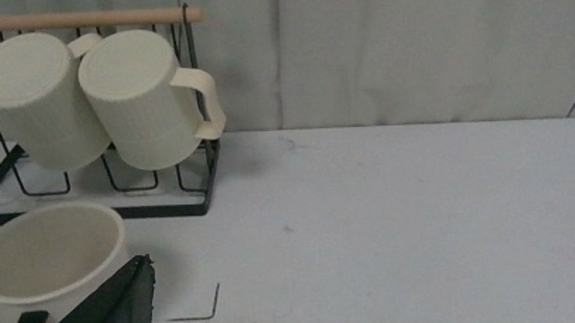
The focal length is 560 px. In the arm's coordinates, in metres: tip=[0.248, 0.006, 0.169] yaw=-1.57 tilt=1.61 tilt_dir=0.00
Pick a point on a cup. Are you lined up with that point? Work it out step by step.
Cup: at (45, 260)
Going straight down, the gripper lands: below the picture
Error right in the picture ≈ -0.208 m
Error up in the picture ≈ 0.237 m
Picture right, in the arm's axes = (cos(yaw), sin(yaw)) = (cos(-1.57), sin(-1.57)) = (0.001, -1.000)
Picture up, in the arm's axes = (-sin(yaw), cos(yaw)) = (1.000, 0.001)
Move = error right × picture right + error up × picture up = -0.208 × (0.001, -1.000) + 0.237 × (1.000, 0.001) = (0.237, 0.208) m
Target = tip + move = (0.248, 0.006) + (0.237, 0.208) = (0.485, 0.214) m
Length of the move = √(0.237² + 0.208²) = 0.315 m
Lined up (within 0.02 m)? 0.315 ≥ 0.02, so no
